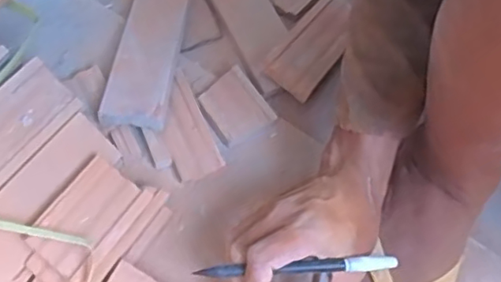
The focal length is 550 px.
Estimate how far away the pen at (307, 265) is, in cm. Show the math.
Edges: (192, 272), (397, 264)
Physical size across the view ~ 15.3 cm
Size in the image = sqrt((397 - 192)**2 + (272 - 264)**2) = 205 px
Depth = focal length * physical size / size in the image = 550 * 15.3 / 205 = 41.0 cm
